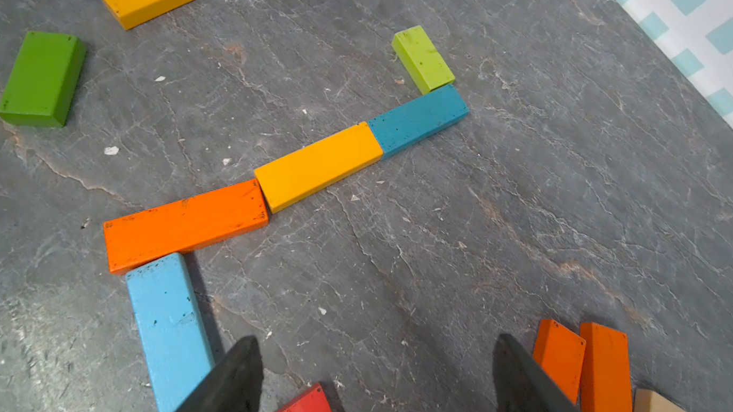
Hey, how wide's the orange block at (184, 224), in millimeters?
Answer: about 31 millimeters
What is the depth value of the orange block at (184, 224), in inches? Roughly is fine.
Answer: about 9 inches
